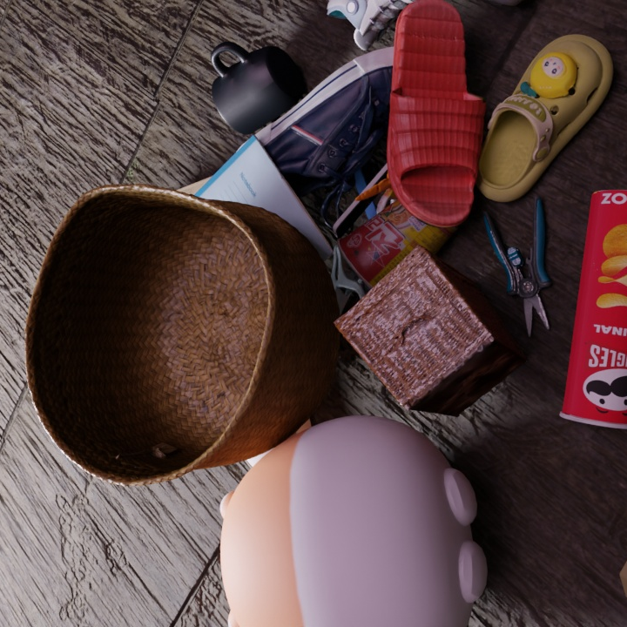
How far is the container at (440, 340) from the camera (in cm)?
80.8
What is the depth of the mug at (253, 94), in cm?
103.8
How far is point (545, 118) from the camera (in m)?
0.789
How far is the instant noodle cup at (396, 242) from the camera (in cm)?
90.7
